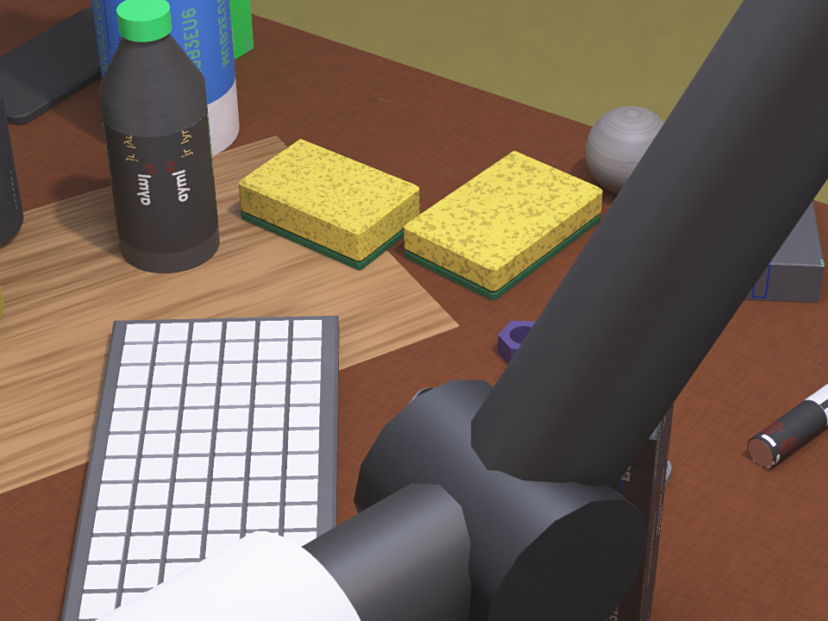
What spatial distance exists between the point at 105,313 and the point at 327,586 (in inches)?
23.67

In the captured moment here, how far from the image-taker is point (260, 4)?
2960 mm

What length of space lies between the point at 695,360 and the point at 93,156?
2.469 ft

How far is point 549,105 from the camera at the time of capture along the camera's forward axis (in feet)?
8.847

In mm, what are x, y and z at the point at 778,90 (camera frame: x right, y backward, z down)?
(97, -472, -58)

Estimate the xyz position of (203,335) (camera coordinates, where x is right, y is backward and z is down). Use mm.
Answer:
(-120, -1008, 14)

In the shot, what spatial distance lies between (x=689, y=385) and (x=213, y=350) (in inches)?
10.53

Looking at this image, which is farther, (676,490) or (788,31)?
(676,490)

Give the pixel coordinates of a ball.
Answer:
(619,144)

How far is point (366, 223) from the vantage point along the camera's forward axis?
1072mm

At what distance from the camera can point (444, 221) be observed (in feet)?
3.549

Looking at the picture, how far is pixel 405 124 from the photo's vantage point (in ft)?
3.994

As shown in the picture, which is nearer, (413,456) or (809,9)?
(809,9)

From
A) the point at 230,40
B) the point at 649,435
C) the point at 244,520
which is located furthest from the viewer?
the point at 230,40

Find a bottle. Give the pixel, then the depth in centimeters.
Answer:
[158, 145], 102.7 centimeters

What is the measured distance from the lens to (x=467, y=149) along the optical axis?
119.1 cm

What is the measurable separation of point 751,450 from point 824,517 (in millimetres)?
54

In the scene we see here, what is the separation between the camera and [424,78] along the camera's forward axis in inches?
49.87

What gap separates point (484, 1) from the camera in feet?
9.719
